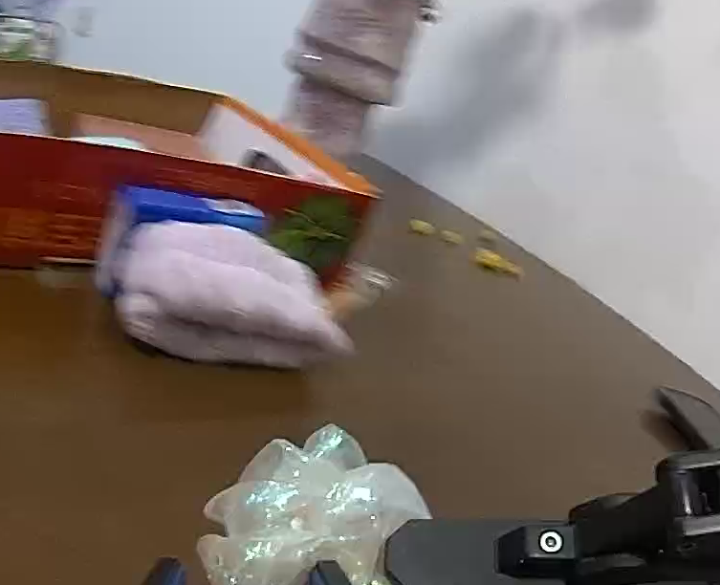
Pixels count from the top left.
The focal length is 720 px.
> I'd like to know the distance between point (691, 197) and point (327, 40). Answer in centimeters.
43.6 centimeters.
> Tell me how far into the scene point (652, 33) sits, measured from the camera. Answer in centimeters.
75.8 centimeters.
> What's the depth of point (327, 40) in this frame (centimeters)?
77.3 centimeters.
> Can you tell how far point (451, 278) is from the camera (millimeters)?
606 millimeters.
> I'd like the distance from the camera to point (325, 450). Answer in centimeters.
17.5 centimeters.
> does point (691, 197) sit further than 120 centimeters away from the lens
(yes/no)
No.
